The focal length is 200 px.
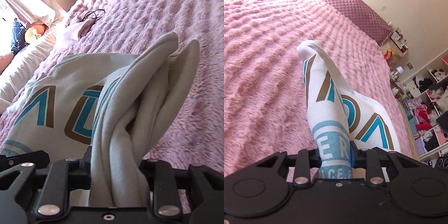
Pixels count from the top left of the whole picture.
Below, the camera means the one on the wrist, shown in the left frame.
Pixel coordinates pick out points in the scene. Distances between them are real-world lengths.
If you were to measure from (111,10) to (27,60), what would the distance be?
2.283ft

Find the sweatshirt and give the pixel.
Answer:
(67, 97)

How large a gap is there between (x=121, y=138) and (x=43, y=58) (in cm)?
145.2

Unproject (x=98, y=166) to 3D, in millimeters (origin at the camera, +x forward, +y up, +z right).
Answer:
(93, -26, -6)

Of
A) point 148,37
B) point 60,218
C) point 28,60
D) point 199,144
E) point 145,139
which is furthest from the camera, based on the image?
point 28,60

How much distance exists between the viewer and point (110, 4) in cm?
123.3

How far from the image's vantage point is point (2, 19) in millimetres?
1875

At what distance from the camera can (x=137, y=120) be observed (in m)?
0.104

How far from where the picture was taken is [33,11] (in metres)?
1.422

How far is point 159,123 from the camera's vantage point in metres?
0.105

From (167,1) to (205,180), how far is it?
2.542 feet

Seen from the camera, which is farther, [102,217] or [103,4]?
[103,4]

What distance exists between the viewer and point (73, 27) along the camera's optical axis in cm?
126.0

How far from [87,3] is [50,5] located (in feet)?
1.112

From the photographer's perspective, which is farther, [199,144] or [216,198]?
[199,144]

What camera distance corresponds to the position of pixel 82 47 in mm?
946

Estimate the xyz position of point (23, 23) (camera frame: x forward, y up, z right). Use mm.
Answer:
(1456, 733, -736)

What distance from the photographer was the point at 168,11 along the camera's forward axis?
61.7 centimetres
